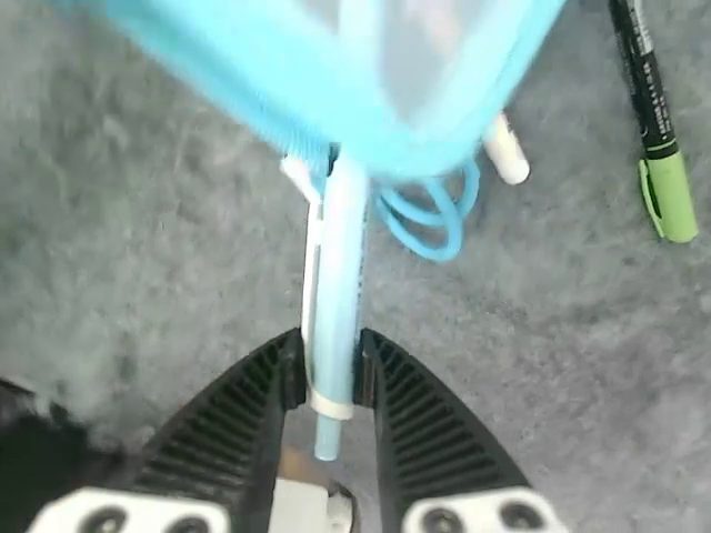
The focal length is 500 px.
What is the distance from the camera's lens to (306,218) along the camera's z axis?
0.715 ft

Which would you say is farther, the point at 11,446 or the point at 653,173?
the point at 11,446

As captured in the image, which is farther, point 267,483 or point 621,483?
point 621,483

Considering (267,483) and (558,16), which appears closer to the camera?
(267,483)

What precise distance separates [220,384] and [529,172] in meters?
0.157

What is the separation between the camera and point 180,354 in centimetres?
24.5

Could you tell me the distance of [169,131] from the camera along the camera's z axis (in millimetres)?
205

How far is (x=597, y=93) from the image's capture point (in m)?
0.199

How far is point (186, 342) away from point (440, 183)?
0.142 metres

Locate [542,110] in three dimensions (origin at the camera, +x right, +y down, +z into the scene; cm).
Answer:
(7.1, -6.3, 20.1)

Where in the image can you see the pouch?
[334, 67]

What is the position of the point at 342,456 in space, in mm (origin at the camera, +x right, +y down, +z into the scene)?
(-12, 101, 266)

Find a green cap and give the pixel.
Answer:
(671, 198)

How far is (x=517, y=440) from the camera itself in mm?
262

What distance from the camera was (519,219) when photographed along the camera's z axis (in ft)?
0.713

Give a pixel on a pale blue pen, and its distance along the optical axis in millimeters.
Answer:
(336, 255), 119 millimeters

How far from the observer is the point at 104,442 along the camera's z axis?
26.5 cm

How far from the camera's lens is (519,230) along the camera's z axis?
0.219 m

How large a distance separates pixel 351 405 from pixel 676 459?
22.4 centimetres

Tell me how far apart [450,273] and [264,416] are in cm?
14.3
